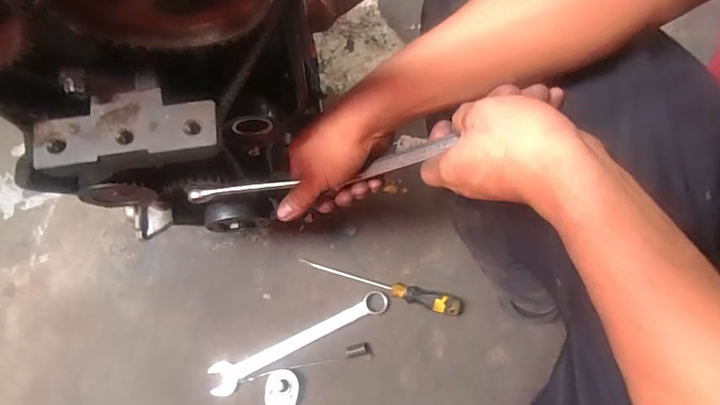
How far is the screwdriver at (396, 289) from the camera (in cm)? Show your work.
Opposite edges: (300, 261), (464, 302)
True size parallel to the image plane ≈ 25.4 cm
Size in the image = √((464 − 300)² + (302 − 261)²) = 169 px
Focal length ≈ 470 px
Distance = focal length × true size ÷ size in the image = 470 × 25.4 ÷ 169 = 70.6 cm
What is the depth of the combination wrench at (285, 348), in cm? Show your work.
Opposite edges: (210, 390), (389, 300)
True size parallel to the image plane ≈ 30.1 cm
Size in the image = √((389 − 210)² + (390 − 300)²) = 200 px
Distance = focal length × true size ÷ size in the image = 470 × 30.1 ÷ 200 = 70.7 cm
